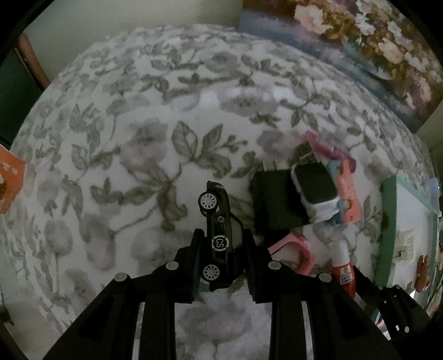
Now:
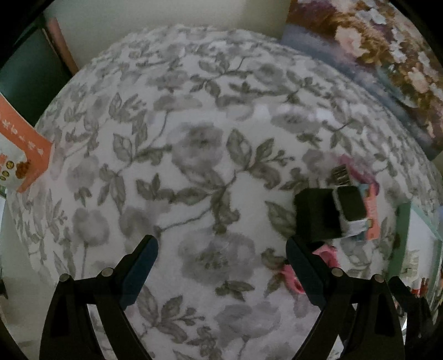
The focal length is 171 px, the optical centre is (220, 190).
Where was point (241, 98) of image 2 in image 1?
[189, 89]
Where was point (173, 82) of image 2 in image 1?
[125, 85]
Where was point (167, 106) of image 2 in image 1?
[117, 110]
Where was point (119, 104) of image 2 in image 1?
[77, 115]
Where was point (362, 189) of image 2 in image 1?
[333, 166]
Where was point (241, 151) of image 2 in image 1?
[186, 143]
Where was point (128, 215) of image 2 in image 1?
[85, 222]
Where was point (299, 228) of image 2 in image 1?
[256, 218]
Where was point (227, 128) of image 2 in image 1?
[172, 121]
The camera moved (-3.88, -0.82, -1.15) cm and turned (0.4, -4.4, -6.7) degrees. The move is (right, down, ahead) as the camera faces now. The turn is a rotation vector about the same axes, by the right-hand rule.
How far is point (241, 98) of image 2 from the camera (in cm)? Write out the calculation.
Same point in image 1: (189, 89)
Lens distortion: too large to triangulate
Depth by eye ~ 20.9 cm
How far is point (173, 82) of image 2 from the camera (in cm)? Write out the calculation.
Same point in image 1: (125, 85)
Lens distortion: too large to triangulate
Depth by eye ~ 22.0 cm
